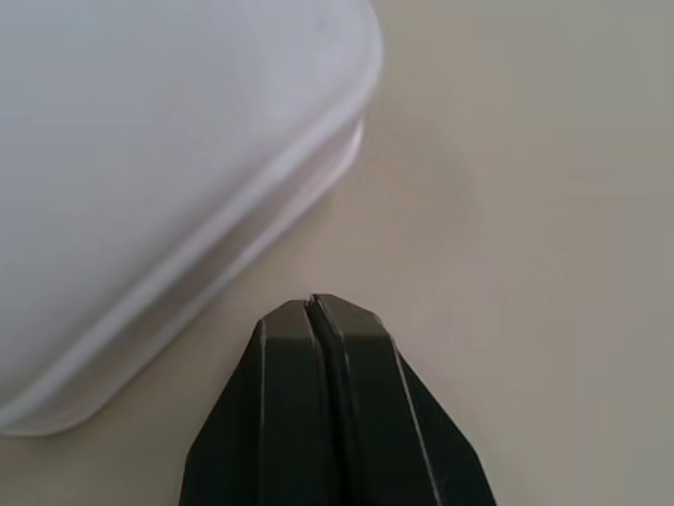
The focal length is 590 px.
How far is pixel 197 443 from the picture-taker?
63 mm

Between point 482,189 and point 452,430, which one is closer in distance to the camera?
point 452,430

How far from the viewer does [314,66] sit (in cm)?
9.3

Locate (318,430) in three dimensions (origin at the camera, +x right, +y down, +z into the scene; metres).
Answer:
(-0.002, 0.019, 0.061)

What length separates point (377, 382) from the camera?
6.6cm

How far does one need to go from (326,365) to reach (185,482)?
0.069ft

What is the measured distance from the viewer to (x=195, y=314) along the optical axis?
0.304 feet

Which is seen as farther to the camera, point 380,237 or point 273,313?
point 380,237

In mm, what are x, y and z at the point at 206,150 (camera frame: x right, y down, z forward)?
(-19, -14, 83)

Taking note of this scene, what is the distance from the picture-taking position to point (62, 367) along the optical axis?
75mm

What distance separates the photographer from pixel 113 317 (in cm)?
7.7

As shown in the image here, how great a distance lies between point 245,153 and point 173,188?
12mm

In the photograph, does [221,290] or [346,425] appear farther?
[221,290]

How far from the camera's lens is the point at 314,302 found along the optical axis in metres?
0.08

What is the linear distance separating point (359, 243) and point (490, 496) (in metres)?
0.05

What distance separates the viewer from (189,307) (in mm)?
92

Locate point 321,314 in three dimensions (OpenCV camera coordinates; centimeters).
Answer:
(-0.2, 0.8, 7.8)

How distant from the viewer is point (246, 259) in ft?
0.32

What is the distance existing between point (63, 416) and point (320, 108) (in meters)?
0.06

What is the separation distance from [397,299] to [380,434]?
4.1cm

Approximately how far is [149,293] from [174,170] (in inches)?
0.69
